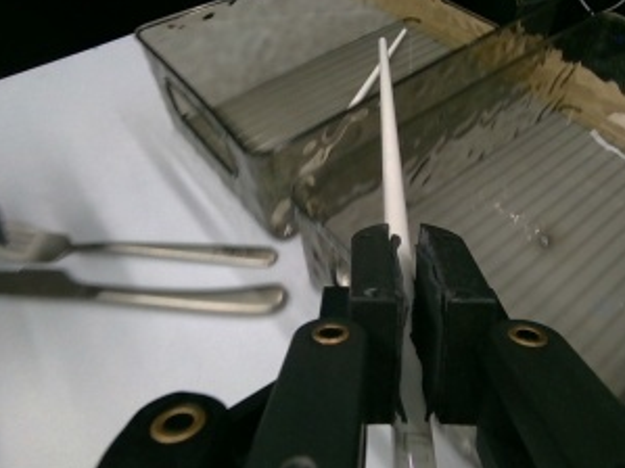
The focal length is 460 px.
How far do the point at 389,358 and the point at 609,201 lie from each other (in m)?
0.277

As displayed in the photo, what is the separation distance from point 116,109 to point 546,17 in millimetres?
340

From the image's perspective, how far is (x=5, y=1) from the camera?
424mm

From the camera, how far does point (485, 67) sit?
297 mm

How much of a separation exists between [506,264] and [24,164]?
0.350 m

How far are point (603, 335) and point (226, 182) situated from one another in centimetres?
24.3

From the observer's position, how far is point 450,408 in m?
0.075

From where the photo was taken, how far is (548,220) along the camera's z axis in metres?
0.276

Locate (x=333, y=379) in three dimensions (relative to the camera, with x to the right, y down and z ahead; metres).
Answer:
(0.003, 0.019, 0.060)

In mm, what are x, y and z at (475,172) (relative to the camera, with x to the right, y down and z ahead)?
(114, -43, 307)

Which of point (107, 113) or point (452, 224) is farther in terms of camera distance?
point (107, 113)

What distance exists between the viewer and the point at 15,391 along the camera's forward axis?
0.250 m

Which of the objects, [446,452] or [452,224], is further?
[452,224]

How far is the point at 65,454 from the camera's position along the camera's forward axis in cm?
22.8

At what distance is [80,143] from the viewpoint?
14.39 inches

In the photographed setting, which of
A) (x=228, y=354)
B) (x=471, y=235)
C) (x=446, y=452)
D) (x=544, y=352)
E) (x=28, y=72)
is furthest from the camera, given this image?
(x=28, y=72)

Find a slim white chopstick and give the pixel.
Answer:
(391, 134)

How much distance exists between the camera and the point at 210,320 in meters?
0.261
